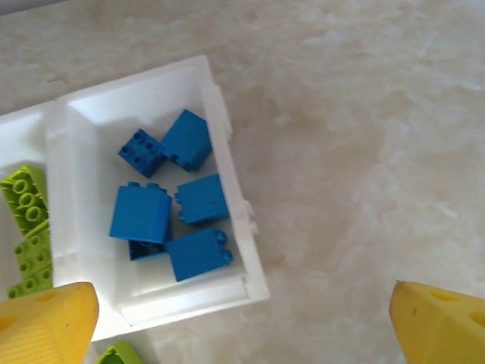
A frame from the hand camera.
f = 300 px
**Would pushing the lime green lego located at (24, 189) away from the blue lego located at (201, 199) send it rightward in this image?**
no

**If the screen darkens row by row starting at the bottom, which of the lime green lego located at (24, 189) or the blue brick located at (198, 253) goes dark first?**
the blue brick

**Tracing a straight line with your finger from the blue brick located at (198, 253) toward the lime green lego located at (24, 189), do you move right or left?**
left

